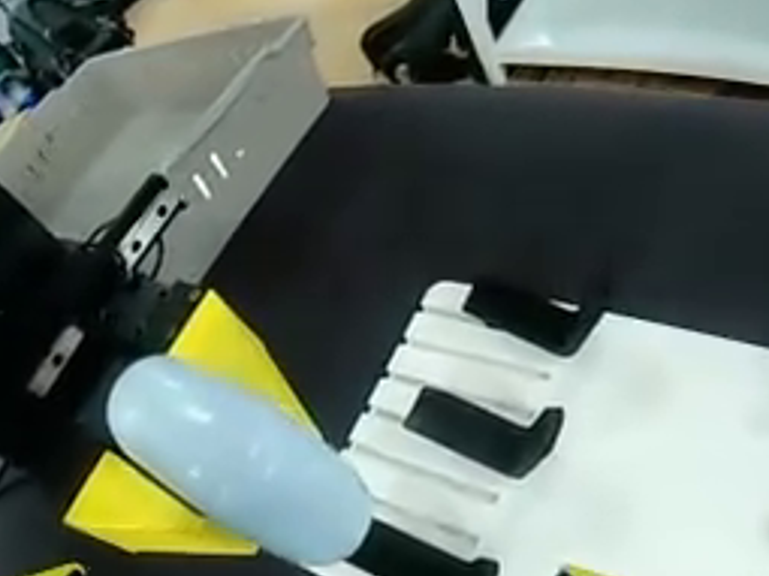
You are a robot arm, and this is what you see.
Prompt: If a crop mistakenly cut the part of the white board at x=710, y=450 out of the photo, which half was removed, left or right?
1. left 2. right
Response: 2. right

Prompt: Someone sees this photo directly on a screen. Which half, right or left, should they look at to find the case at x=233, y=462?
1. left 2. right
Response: 1. left

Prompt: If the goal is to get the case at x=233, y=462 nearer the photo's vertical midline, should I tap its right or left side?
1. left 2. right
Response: 1. left

